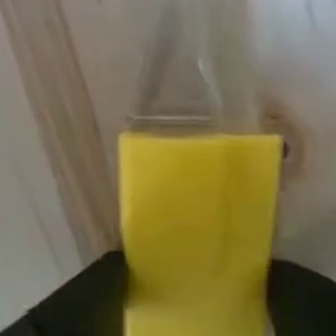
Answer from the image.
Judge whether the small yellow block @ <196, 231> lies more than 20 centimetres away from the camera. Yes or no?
no
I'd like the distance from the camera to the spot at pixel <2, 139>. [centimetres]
about 9.3 centimetres
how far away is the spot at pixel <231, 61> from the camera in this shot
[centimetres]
about 8.8 centimetres
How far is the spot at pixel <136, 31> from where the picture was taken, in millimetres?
about 88 millimetres
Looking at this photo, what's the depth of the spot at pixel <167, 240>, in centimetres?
about 9.5 centimetres
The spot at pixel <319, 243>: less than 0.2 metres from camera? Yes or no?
yes
